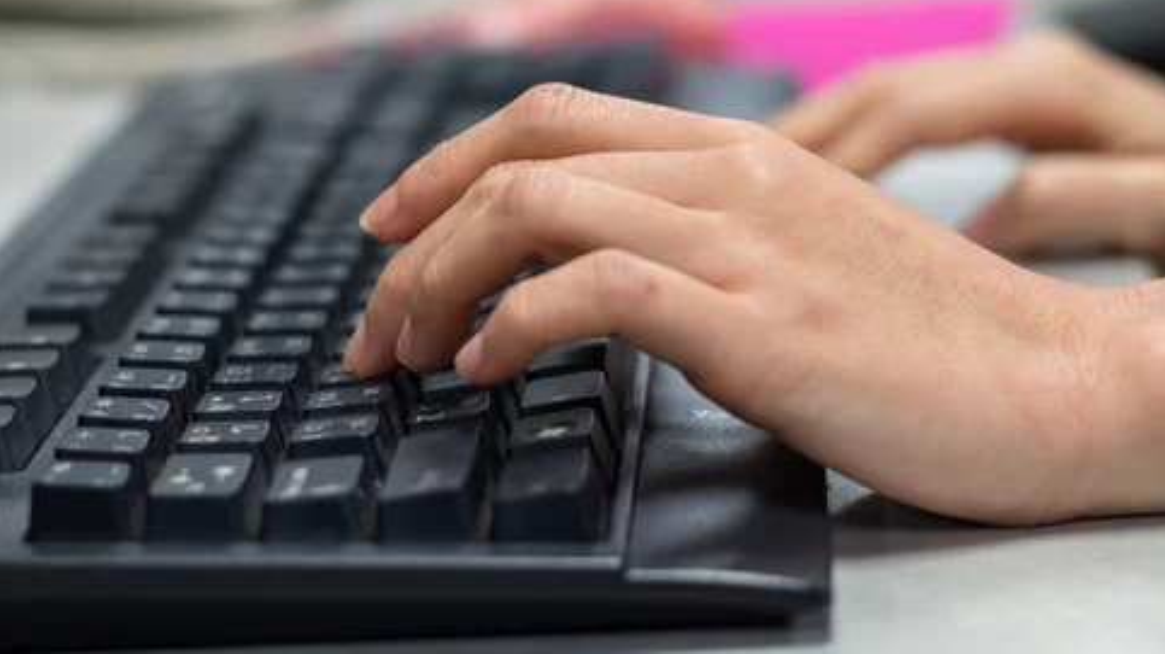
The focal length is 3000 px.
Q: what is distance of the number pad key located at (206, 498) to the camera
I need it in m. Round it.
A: It's about 0.43m away.
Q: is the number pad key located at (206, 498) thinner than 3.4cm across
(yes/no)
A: yes
